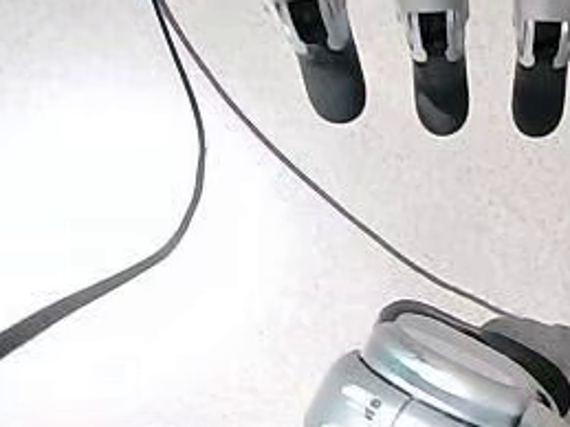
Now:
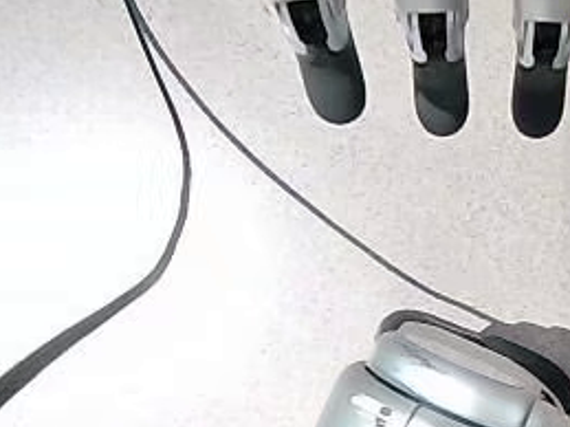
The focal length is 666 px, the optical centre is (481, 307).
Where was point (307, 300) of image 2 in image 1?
[308, 284]
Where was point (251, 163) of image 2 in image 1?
[260, 143]
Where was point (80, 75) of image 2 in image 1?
[93, 44]
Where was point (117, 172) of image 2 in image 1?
[125, 144]
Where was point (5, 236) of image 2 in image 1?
[10, 202]
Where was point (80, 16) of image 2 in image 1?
out of view
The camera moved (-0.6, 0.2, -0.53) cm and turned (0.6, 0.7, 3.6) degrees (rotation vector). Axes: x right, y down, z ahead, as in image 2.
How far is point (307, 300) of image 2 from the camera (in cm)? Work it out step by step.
Same point in image 1: (308, 284)
Lens distortion: small
Without the rotation = (308, 284) rotated by (-0.6, -0.7, -3.6) degrees = (298, 302)
Shift in x = 298 - 307 = -9 px, too small to triangulate
Depth by eye ~ 62.6 cm
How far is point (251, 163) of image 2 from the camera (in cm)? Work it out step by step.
Same point in image 1: (260, 143)
Lens distortion: small
Without the rotation = (260, 143) rotated by (-0.6, -0.7, -3.6) degrees = (242, 164)
Shift in x = 242 - 251 = -9 px, too small to triangulate
Depth by eye ~ 61.9 cm
